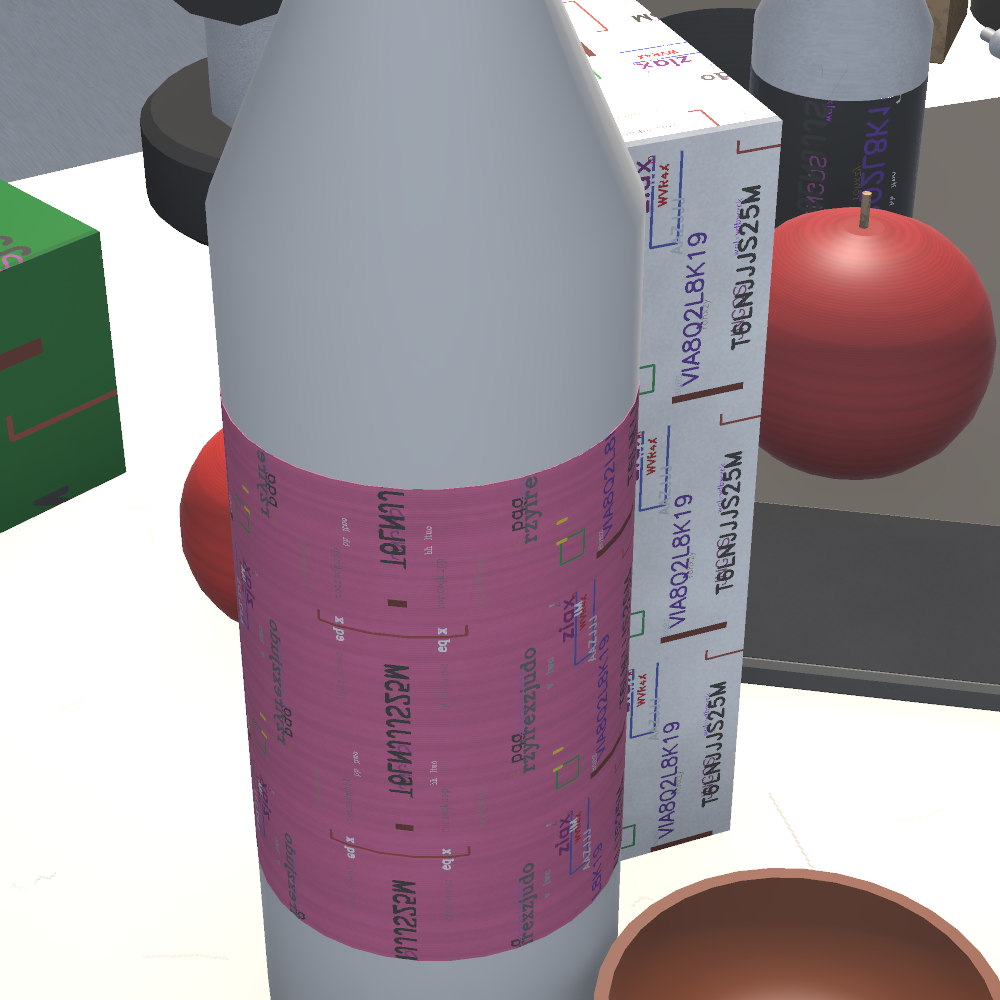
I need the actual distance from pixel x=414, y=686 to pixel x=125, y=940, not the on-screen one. 13.6 centimeters.
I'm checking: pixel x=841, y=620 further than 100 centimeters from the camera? No.
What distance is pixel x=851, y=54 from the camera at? 65.0 centimeters.
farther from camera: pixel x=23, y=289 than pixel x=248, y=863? Yes.
